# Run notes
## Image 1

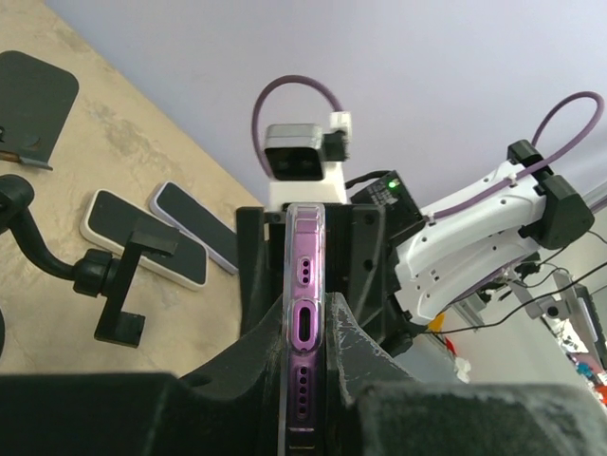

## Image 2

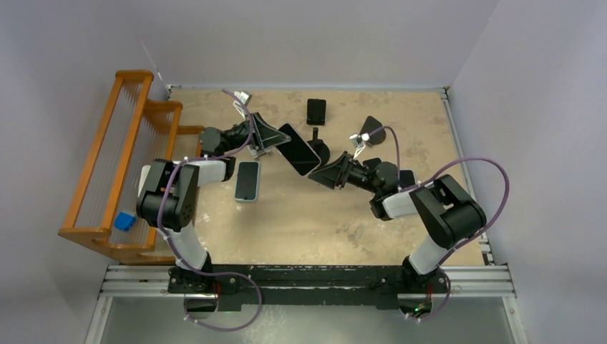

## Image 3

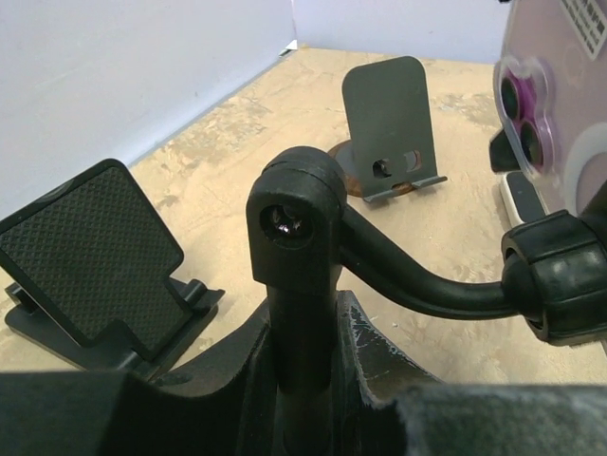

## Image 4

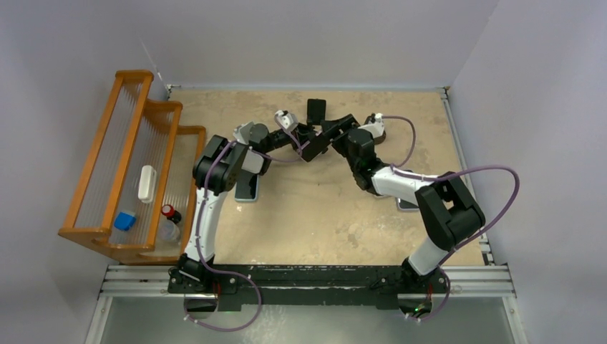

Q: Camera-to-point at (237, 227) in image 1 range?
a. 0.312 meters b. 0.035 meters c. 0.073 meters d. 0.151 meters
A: a
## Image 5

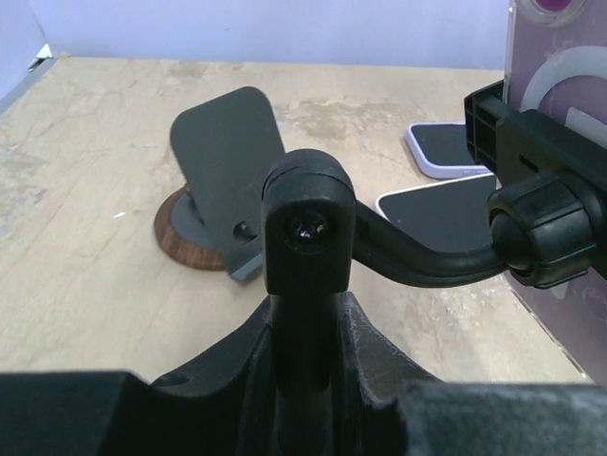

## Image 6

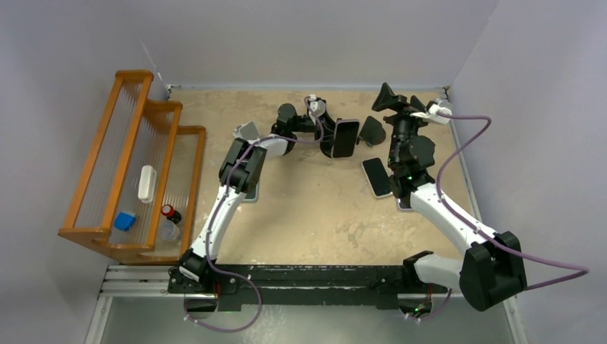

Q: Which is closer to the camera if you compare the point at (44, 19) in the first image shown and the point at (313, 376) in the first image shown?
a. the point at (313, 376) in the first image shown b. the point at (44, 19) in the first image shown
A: a
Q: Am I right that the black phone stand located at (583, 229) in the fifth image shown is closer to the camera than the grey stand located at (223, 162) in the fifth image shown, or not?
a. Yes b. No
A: a
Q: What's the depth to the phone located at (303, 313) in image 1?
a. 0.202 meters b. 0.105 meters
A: b
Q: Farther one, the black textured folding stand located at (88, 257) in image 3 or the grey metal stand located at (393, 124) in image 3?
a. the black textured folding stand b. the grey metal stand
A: b
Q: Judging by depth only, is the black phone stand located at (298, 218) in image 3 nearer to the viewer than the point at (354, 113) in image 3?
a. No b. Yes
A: b
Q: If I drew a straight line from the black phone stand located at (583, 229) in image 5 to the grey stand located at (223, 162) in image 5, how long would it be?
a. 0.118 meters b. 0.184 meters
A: b
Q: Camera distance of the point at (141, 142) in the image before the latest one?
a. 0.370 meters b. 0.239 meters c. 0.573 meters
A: a
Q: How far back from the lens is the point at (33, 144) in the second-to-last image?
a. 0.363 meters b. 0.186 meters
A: a
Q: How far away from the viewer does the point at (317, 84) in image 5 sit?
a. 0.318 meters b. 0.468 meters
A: b
